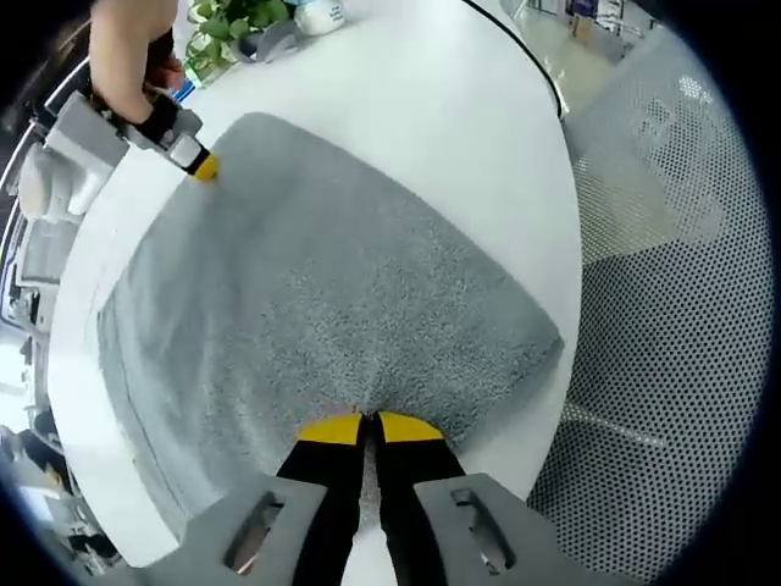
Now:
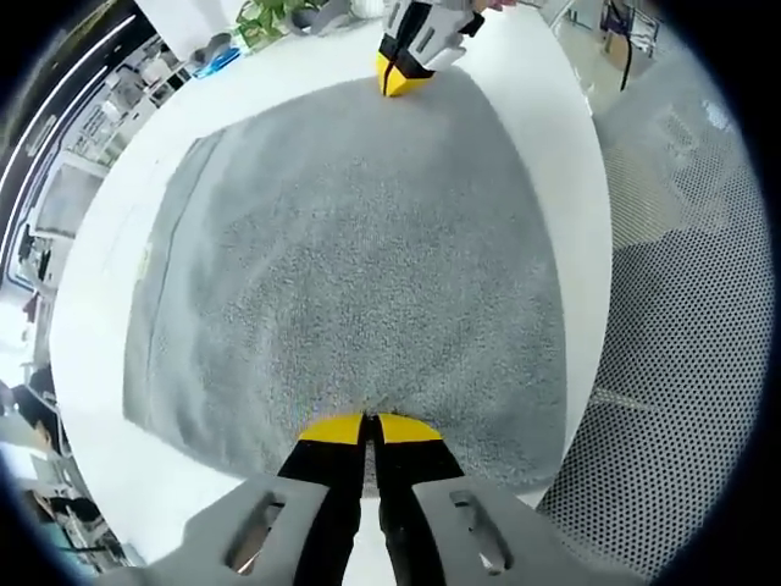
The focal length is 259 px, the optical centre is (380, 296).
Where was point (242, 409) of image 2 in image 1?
[218, 489]
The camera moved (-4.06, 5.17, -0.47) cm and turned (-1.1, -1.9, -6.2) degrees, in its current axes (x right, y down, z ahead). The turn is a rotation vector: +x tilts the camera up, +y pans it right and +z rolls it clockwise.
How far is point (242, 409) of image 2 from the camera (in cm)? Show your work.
Same point in image 1: (218, 489)
Lens distortion: too large to triangulate
Depth ≈ 12.2 cm
